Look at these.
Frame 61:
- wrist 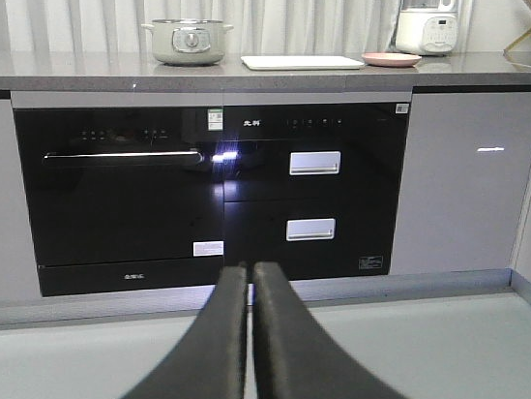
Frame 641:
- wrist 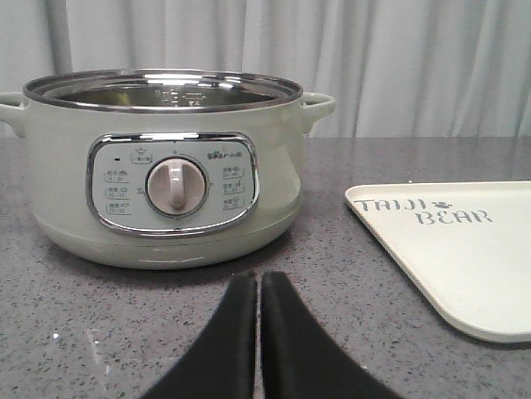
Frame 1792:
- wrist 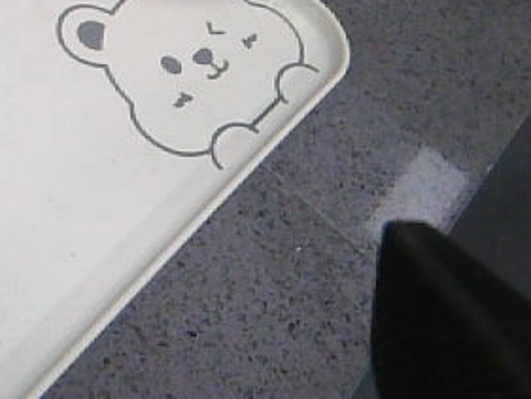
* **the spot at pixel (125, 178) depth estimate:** 0.37 m
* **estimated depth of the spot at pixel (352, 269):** 0.40 m
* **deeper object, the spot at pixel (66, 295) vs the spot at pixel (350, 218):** the spot at pixel (350, 218)
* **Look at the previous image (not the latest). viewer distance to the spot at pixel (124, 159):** 0.31 m
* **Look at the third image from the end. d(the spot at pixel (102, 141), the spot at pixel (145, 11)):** 0.73 m
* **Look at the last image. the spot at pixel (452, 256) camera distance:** 0.11 m
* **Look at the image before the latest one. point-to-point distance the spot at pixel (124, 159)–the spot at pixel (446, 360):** 0.24 m
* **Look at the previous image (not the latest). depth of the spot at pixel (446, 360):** 0.29 m
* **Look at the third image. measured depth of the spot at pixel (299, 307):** 0.38 m
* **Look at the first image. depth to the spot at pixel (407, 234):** 1.69 m
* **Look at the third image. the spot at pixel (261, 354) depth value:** 0.37 m
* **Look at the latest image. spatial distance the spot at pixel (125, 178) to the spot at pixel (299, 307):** 0.08 m
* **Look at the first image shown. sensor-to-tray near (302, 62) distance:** 1.62 m
